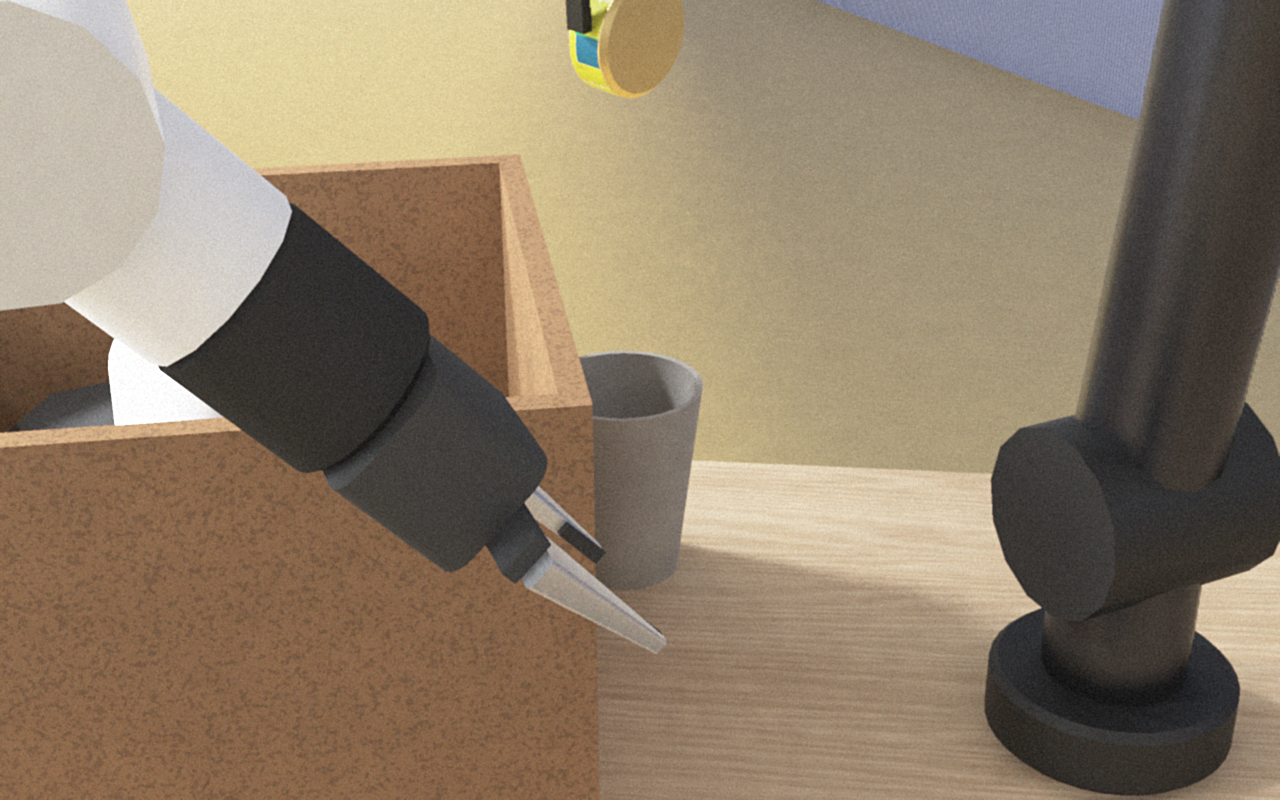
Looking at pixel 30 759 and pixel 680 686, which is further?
pixel 680 686

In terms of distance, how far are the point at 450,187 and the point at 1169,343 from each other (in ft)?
1.269

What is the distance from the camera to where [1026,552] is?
80.4 centimetres

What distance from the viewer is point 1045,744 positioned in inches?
31.89

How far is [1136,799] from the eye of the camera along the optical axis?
2.645ft

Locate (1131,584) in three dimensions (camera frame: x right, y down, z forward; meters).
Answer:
(0.210, 0.079, 0.759)

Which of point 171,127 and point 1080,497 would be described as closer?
point 171,127

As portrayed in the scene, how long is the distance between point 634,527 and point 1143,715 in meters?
0.279

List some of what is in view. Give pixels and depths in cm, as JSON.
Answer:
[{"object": "cup", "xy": [640, 462], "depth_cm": 92.0}]

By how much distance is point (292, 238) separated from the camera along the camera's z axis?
0.466 m

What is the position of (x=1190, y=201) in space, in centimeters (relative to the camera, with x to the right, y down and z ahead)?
(21.3, -7.7, 69.0)

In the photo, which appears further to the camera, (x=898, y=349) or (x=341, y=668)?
(x=898, y=349)

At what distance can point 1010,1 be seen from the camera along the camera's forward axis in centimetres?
419.3

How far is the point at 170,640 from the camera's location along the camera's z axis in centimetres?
69.2

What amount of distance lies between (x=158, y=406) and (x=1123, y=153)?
10.681 ft

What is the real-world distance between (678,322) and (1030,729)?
7.038 ft

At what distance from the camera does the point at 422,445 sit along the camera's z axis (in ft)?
1.574

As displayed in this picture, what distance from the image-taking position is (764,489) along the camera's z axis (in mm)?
1064
